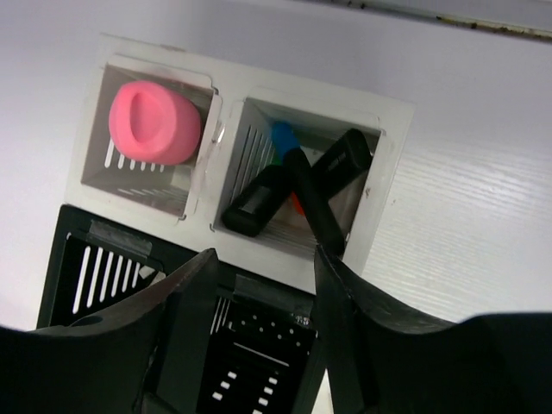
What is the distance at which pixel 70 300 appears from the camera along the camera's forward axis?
232 mm

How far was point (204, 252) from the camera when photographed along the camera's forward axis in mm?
135

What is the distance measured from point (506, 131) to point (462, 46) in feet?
0.250

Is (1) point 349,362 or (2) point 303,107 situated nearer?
(1) point 349,362

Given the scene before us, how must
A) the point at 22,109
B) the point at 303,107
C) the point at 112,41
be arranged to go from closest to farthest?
the point at 303,107 < the point at 112,41 < the point at 22,109

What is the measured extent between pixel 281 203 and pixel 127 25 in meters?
0.272

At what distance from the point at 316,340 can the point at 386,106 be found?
125mm

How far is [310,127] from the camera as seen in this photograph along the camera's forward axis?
208mm

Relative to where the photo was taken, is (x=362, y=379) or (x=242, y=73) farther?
(x=242, y=73)

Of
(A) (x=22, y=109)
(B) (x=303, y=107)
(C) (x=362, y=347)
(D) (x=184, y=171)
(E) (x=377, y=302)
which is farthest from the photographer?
(A) (x=22, y=109)

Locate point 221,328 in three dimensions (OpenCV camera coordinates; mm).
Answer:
(-50, 106, 304)

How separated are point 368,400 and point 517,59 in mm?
296

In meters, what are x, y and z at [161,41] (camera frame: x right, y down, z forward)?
(-0.114, -0.165, 0.333)

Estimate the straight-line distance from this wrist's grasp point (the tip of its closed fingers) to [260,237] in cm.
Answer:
5.0

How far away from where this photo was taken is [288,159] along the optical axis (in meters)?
0.210

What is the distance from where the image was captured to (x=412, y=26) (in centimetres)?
27.6

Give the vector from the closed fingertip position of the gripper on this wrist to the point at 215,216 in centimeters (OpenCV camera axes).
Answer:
(-2.9, -1.5, 4.0)

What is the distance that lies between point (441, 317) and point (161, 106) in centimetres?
26.7

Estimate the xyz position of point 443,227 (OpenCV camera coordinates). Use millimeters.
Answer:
(137, 15, 279)

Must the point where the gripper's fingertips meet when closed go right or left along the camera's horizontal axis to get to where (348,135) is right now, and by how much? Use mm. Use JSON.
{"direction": "right", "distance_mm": 43}

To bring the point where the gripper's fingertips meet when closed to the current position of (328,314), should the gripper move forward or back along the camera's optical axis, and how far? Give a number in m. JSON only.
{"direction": "back", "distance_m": 0.044}

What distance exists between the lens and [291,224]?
28.0 cm

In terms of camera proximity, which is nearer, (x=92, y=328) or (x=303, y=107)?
(x=92, y=328)

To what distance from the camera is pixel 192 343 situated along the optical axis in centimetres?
10.3

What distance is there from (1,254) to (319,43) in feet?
1.415

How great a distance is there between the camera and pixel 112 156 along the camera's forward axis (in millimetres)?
223

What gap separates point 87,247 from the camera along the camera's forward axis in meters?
0.231
